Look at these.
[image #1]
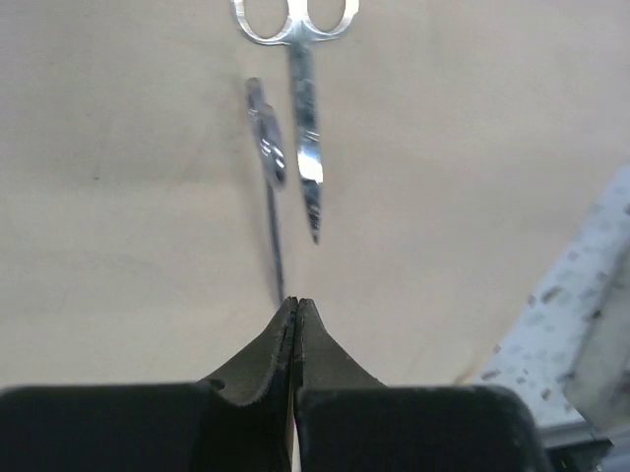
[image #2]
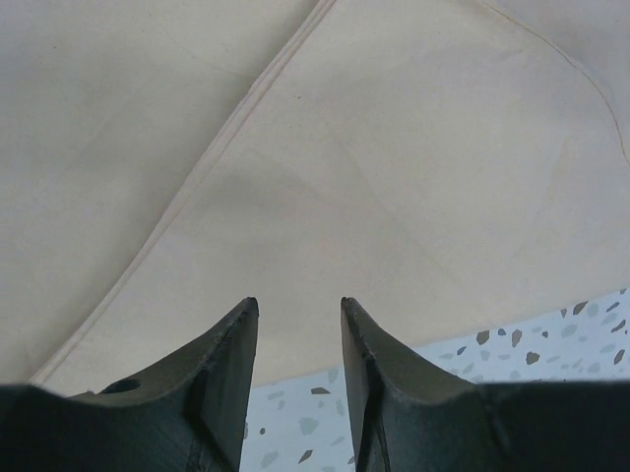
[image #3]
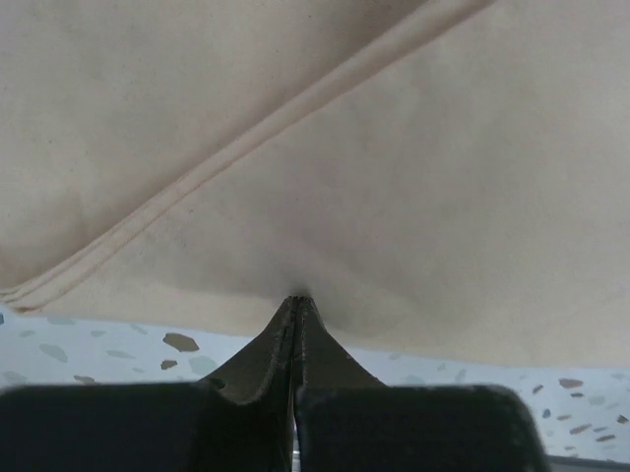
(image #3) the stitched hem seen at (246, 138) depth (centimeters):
13.5
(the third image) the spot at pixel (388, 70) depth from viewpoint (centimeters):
11.6
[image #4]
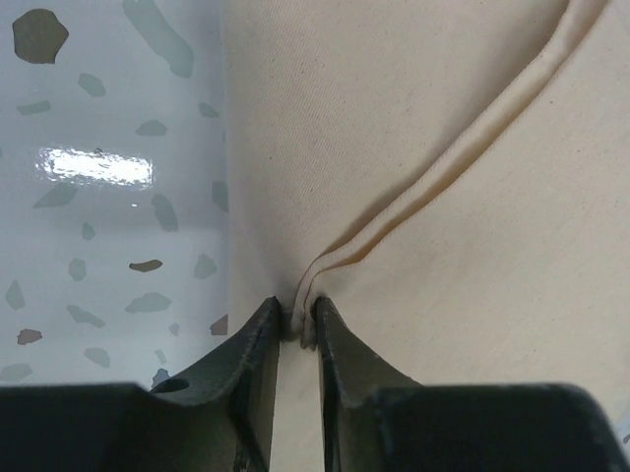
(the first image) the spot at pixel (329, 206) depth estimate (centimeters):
21.9
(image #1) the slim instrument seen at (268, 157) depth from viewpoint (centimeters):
19.5
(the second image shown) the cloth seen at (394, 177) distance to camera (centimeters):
26.2
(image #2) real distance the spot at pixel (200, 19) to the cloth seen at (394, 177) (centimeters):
14.9
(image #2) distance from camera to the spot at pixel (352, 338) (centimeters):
10.6
